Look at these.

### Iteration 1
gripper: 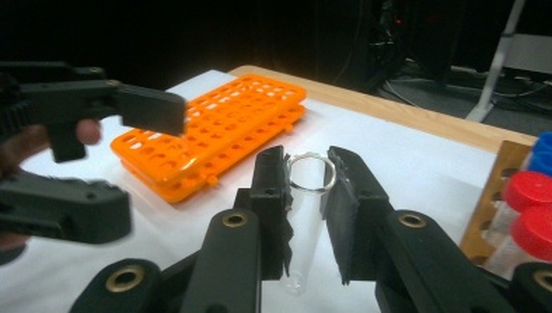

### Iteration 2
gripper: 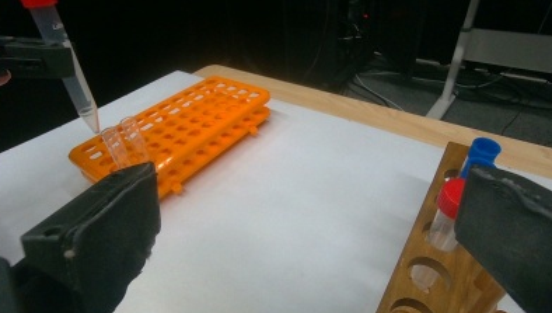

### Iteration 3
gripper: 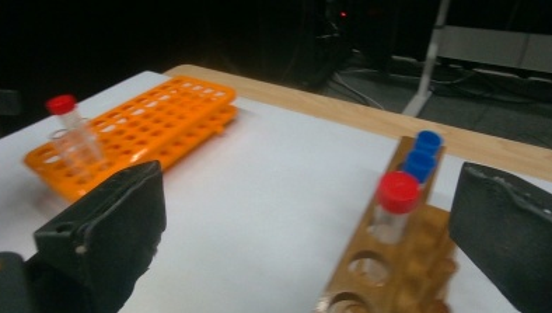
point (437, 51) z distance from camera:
1489 millimetres.
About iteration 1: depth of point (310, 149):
398 millimetres.
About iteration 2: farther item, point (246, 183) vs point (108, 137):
Point (246, 183).
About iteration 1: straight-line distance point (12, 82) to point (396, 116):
461 millimetres.
